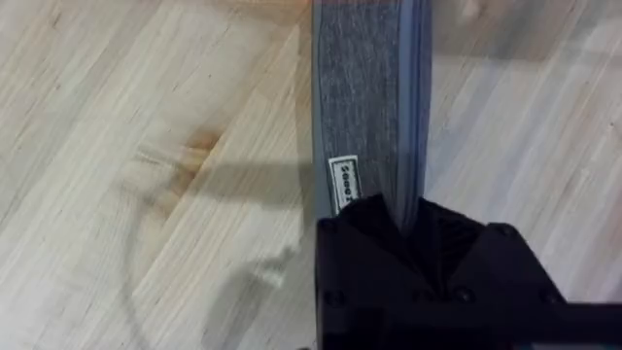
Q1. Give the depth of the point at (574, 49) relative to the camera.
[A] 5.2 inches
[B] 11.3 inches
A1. [B] 11.3 inches

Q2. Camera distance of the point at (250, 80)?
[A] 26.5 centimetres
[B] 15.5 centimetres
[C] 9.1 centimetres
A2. [A] 26.5 centimetres

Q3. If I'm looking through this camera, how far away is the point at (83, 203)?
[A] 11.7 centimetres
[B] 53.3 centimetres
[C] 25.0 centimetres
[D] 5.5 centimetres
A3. [C] 25.0 centimetres

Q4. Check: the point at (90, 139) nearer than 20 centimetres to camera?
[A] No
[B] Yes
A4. [A] No

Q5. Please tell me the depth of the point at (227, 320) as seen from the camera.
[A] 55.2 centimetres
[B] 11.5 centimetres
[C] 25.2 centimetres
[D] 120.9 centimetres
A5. [C] 25.2 centimetres

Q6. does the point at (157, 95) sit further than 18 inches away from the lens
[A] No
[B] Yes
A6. [A] No

